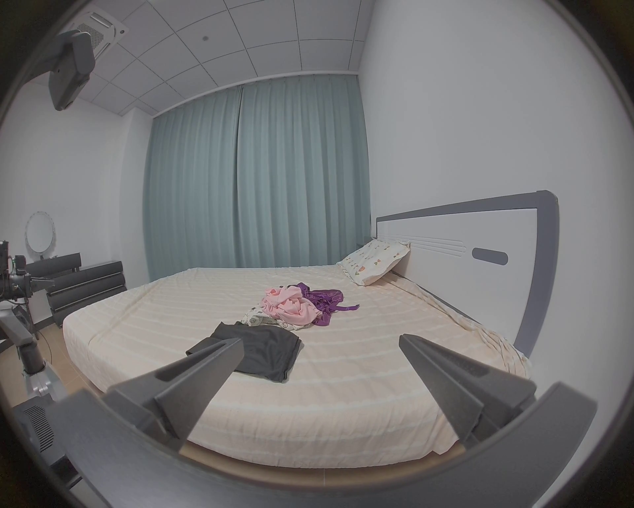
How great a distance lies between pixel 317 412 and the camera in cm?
27.6

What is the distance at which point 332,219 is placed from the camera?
1939 millimetres

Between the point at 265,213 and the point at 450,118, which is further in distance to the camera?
the point at 265,213

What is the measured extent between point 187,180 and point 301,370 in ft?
8.439

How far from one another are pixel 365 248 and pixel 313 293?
2.745 ft

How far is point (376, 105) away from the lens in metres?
1.279

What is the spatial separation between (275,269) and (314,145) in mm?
1475

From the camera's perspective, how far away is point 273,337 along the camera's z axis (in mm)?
495

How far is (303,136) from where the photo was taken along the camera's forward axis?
5.880 ft

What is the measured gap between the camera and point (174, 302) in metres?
0.793

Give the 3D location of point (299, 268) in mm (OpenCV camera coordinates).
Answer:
(-164, 129, 1633)

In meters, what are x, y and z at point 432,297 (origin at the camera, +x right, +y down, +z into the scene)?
(0.559, 0.206, 0.716)

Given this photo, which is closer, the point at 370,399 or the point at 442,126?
the point at 370,399

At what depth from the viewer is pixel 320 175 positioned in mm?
1854

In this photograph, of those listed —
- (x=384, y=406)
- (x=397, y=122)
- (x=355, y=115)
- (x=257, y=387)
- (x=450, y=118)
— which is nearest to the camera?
(x=384, y=406)

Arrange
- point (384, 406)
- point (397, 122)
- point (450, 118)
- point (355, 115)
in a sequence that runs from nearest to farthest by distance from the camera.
1. point (384, 406)
2. point (450, 118)
3. point (397, 122)
4. point (355, 115)

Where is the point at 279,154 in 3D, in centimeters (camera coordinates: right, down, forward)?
(-43.6, -117.9, 182.6)

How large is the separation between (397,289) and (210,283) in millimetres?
1284

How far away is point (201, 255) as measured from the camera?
199.9cm

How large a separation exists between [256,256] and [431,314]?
184.2cm

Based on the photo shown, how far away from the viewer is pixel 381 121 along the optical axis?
1269mm

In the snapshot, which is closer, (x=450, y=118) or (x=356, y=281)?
(x=450, y=118)

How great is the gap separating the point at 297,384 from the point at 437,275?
0.756m
